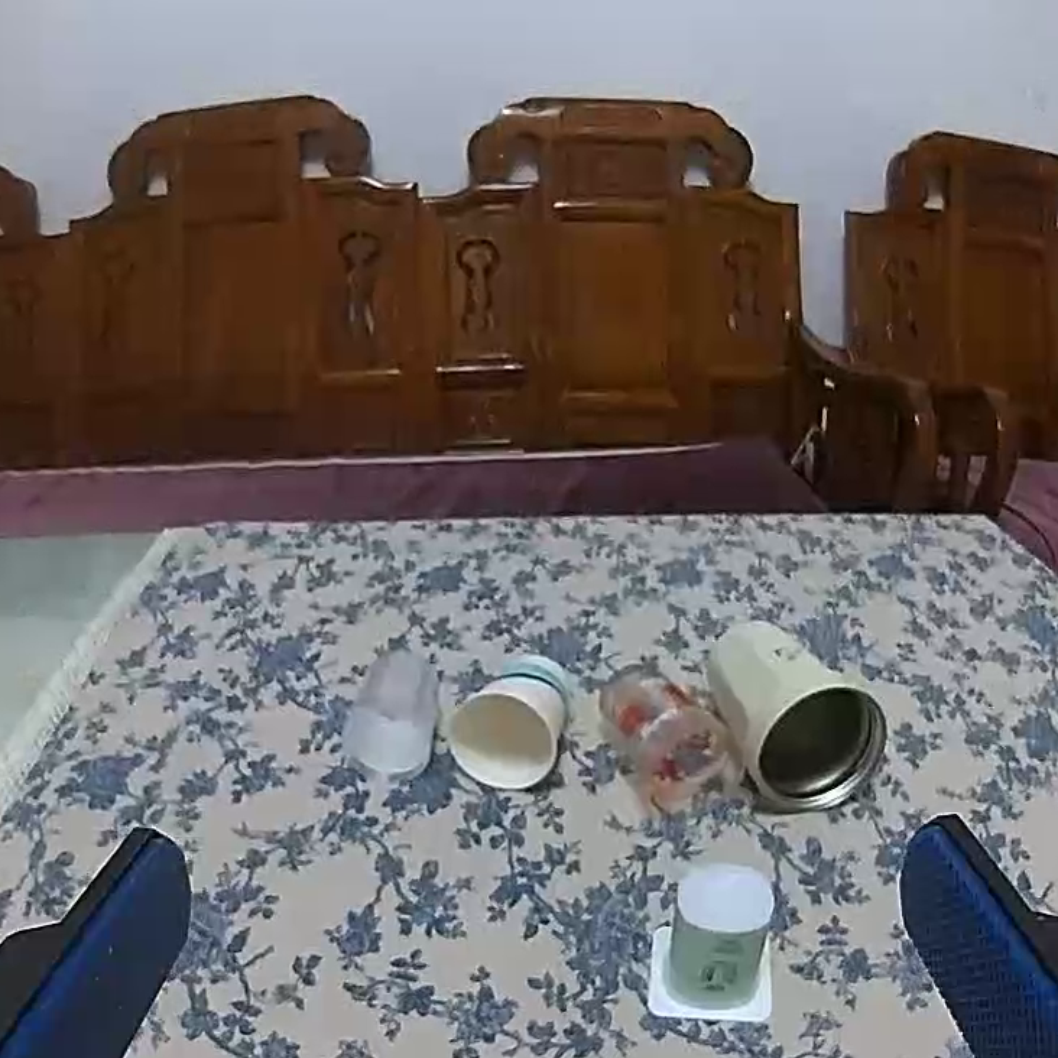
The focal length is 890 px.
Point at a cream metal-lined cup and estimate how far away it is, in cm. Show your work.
Pixel: (795, 716)
Endpoints: (741, 761), (832, 670)
Apparent size = sqrt((832 - 741)^2 + (761 - 670)^2) = 129 px
True size ≈ 7.9 cm
Distance from the camera = focal length * true size / apparent size = 890 * 7.9 / 129 = 54.5 cm
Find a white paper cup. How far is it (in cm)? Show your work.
Pixel: (502, 739)
Endpoints: (487, 684), (549, 774)
Apparent size = sqrt((549 - 487)^2 + (774 - 684)^2) = 109 px
True size ≈ 7.2 cm
Distance from the camera = focal length * true size / apparent size = 890 * 7.2 / 109 = 58.8 cm
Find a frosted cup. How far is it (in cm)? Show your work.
Pixel: (401, 707)
Endpoints: (382, 775), (404, 645)
Apparent size = sqrt((404 - 382)^2 + (775 - 645)^2) = 132 px
True size ≈ 9.2 cm
Distance from the camera = focal length * true size / apparent size = 890 * 9.2 / 132 = 62.0 cm
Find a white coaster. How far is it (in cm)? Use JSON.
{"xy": [690, 1011], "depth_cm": 40.8}
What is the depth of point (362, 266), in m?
1.54
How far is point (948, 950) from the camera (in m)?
0.10
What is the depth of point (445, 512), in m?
1.33
